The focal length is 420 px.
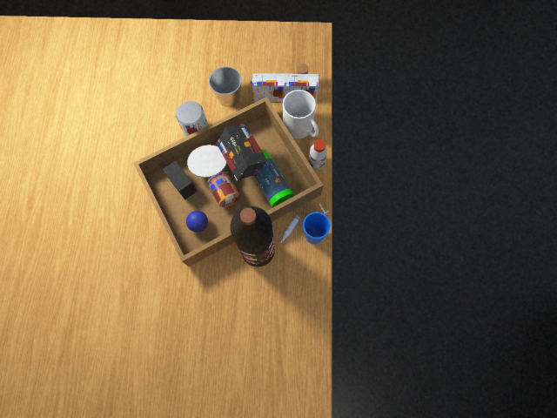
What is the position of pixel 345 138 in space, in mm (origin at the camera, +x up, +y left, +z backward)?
(377, -358, -2214)

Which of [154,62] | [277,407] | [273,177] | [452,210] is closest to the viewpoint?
[277,407]

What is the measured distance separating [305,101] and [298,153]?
16.1cm

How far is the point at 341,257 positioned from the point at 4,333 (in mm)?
1392

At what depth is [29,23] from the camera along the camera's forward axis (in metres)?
1.331

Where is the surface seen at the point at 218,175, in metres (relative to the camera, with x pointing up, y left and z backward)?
(0.088, 0.158, -1.088)

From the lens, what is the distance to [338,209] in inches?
82.34

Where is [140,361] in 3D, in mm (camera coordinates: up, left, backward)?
(-370, 335, -1010)

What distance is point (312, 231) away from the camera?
3.611 feet

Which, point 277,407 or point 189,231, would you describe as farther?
point 189,231

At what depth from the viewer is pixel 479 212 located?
207.4 centimetres

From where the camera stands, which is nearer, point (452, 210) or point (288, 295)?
point (288, 295)

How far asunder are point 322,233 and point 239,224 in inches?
12.88

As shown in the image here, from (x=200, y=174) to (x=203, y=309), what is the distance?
34.4 centimetres

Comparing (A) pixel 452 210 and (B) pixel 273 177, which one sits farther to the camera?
(A) pixel 452 210

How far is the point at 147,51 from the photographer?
129.0 cm

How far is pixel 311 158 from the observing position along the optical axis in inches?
43.60

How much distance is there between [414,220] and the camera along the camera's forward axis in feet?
6.782

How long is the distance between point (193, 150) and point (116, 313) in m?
0.478

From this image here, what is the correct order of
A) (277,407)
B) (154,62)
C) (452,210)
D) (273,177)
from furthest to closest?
(452,210)
(154,62)
(273,177)
(277,407)

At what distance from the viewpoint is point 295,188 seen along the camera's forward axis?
3.739 ft

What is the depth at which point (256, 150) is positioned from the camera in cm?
104.6

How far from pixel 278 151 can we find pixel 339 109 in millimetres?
1206
